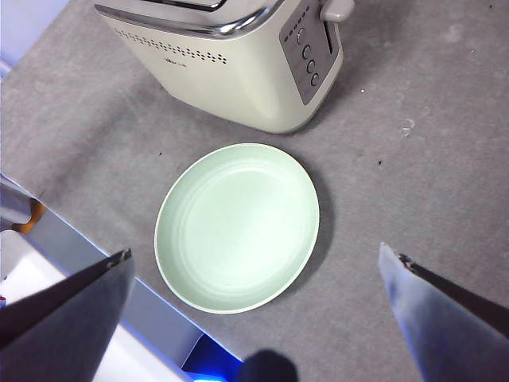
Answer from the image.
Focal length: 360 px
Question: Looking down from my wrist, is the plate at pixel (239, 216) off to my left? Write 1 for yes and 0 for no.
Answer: 1

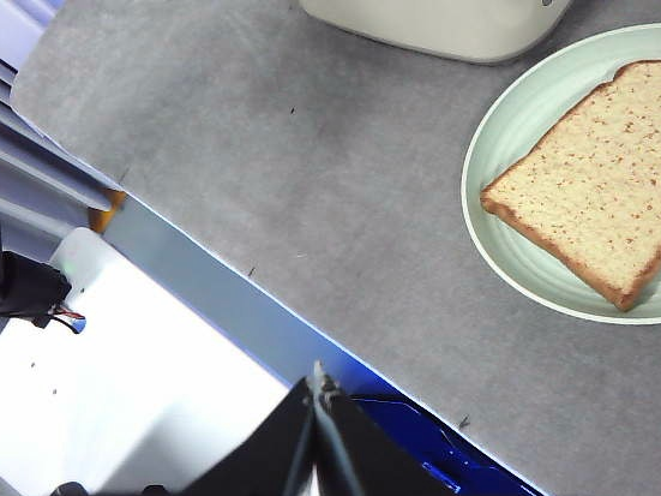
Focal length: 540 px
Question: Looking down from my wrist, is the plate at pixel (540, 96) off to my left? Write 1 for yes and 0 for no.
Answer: 0

